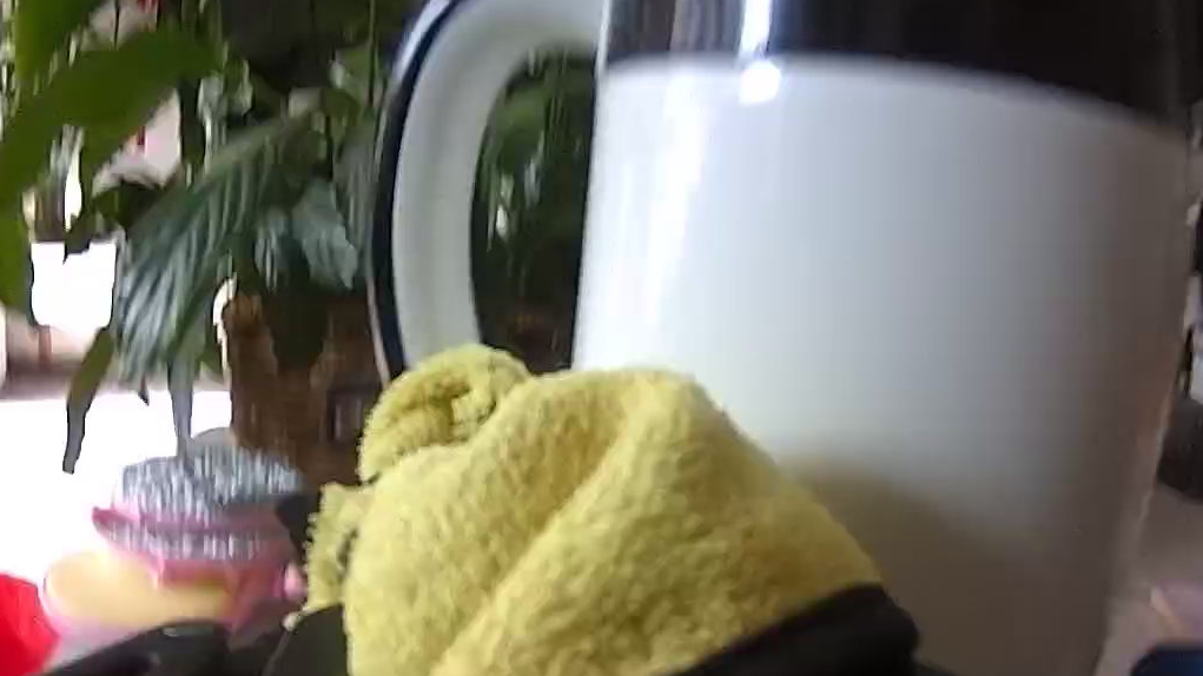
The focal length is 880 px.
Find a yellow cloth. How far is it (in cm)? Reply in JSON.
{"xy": [544, 549], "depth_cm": 7.3}
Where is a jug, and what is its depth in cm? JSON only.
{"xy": [891, 50], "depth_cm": 11.6}
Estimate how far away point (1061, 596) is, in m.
0.129
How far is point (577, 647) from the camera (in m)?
0.070
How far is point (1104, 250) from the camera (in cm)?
11.7
